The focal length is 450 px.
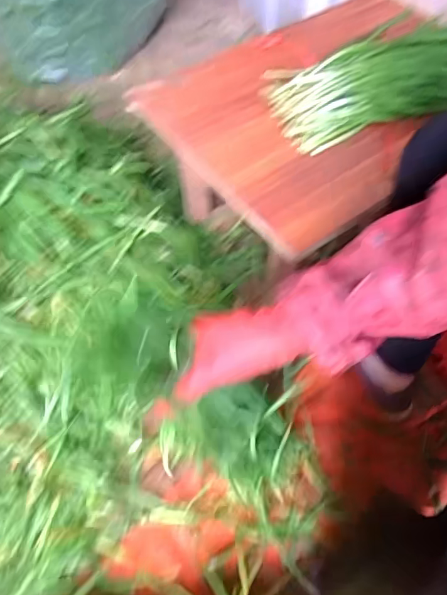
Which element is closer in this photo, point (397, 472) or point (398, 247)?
point (398, 247)

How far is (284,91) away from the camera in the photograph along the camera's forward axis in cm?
62.3

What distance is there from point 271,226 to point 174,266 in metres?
0.260

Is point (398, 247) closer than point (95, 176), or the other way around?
point (398, 247)

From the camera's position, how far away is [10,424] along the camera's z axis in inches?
25.38

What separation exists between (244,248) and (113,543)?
1.734 feet

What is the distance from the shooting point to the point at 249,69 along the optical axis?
2.359 feet

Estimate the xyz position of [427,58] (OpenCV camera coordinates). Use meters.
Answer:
(0.297, -0.342, 0.642)

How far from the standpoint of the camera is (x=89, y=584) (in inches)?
23.06

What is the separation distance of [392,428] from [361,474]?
8.8 cm

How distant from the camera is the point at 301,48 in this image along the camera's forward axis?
772 millimetres

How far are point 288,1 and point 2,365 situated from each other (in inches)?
40.75

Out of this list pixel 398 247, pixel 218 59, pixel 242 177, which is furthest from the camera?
pixel 218 59

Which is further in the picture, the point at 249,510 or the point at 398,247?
the point at 249,510

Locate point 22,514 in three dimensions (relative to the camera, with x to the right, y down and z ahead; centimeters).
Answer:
(-27.1, 29.9, 62.3)

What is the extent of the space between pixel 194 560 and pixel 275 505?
133mm

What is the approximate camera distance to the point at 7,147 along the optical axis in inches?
27.02

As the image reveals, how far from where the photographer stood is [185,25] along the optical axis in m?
1.286

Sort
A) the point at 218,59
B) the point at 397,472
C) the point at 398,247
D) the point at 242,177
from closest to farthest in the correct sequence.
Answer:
the point at 398,247, the point at 242,177, the point at 397,472, the point at 218,59

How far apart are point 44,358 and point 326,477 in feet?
1.456

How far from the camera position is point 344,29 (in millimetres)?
830

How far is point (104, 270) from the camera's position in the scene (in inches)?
27.56

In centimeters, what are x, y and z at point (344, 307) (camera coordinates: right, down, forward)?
(10.1, 0.9, 36.3)
